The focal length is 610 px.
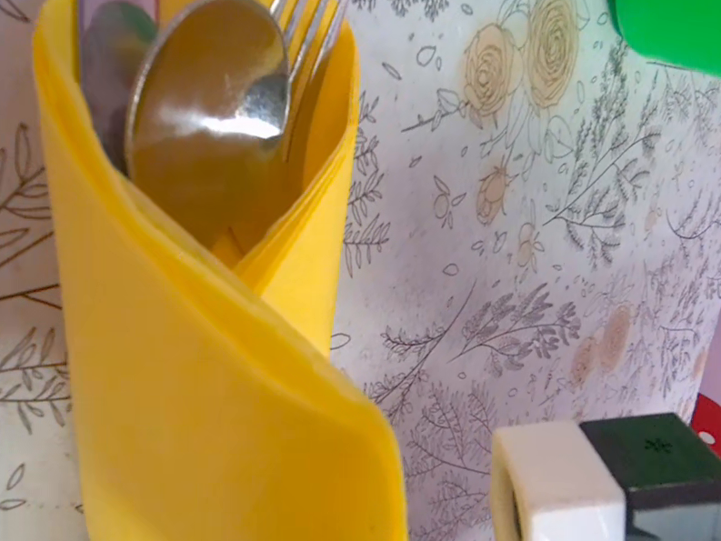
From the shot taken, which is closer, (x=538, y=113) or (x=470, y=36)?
(x=470, y=36)

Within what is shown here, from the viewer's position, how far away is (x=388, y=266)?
19.1cm

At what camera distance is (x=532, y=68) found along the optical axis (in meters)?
0.226

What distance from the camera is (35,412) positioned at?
4.79 inches

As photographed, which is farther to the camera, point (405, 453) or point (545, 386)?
point (545, 386)

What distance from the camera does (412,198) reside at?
0.631 ft

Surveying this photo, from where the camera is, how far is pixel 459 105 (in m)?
0.200

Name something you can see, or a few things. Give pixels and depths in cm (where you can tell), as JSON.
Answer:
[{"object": "fork", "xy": [313, 12], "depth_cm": 14.6}, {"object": "paper napkin", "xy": [222, 416]}, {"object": "utensils", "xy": [204, 153], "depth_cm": 12.1}, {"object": "spoon", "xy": [213, 66], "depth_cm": 11.8}]

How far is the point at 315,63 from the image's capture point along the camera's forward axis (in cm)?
14.6

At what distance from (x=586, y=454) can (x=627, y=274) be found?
24.0 cm

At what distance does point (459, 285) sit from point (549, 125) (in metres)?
0.073

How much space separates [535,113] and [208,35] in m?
0.152

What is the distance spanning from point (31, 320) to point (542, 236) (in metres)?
0.202

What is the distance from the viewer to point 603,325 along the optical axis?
334mm

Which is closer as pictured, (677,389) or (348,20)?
(348,20)

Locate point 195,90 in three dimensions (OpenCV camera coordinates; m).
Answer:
(-0.030, -0.030, 0.117)

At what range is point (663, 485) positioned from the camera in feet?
0.395

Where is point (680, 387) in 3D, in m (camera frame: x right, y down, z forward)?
(0.267, 0.094, 0.497)
